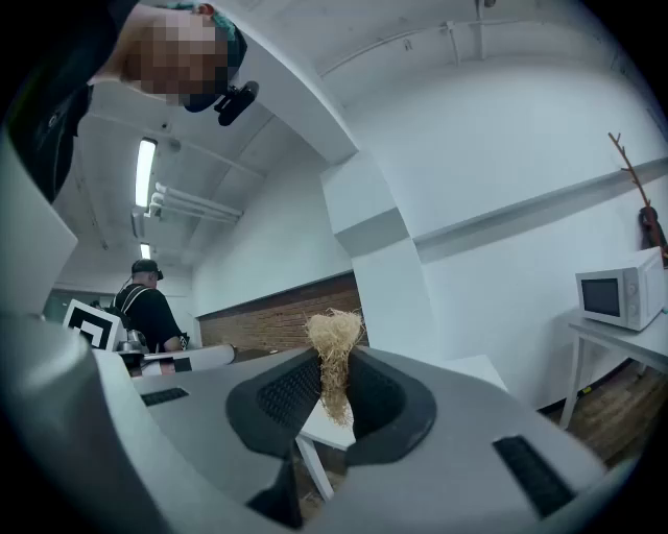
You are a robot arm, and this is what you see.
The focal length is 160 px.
[request] Camera distance of the spot at (253,285), in feet? Digits only.
[reply] 5.9
[request] i need the depth for the spot at (391,272)
I need it in feet. Digits only.
[reply] 3.0
[request] Can you tell if the spot at (243,179) is closer to the camera than the spot at (335,280)?
[reply] No.
[request] Is the spot at (240,265) set back farther from the camera than the spot at (300,267)?
[reply] Yes.
